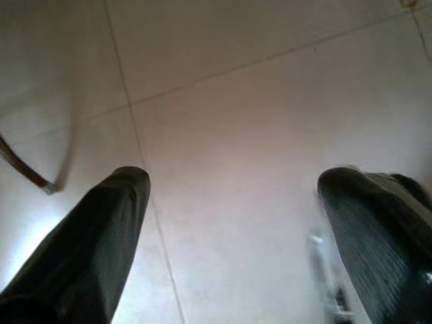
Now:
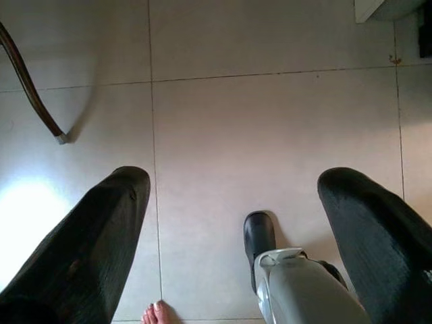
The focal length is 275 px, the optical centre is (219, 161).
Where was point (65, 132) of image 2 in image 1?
[52, 181]
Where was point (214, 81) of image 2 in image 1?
[196, 86]
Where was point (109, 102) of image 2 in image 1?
[90, 138]
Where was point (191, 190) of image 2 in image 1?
[198, 216]
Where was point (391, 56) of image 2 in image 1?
[402, 1]
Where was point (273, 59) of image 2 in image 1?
[257, 43]
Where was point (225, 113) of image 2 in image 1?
[217, 119]
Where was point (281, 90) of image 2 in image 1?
[276, 76]
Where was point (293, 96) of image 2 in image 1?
[292, 80]
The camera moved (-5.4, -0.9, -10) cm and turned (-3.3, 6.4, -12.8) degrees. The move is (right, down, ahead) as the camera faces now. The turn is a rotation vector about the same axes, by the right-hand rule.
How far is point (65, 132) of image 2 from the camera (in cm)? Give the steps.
Match in image 1: (52, 181)
Lens distortion: small
Without the rotation = (52, 181) rotated by (3.3, -6.4, 12.8) degrees = (8, 122)
Disparity in x = 8 − 65 = -57 px
Pixels from centre = 8 − 219 = -211 px
Depth = (focal length × move right − pixels from centre × move ahead) / disparity = (275 × (-5.4) − (-211) × (-10)) / (-57) = (-1485 − 2110) / (-57) = -3595 / (-57) = 63.1 cm
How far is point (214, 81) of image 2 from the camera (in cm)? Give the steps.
Match in image 1: (196, 86)
Lens distortion: small
Without the rotation = (196, 86) rotated by (3.3, -6.4, 12.8) degrees = (184, 61)
Disparity in x = 184 − 214 = -30 px
Pixels from centre = 184 − 219 = -35 px
Depth = (focal length × move right − pixels from centre × move ahead) / disparity = (275 × (-5.4) − (-35) × (-10)) / (-30) = (-1485 − 350) / (-30) = -1835 / (-30) = 61.2 cm
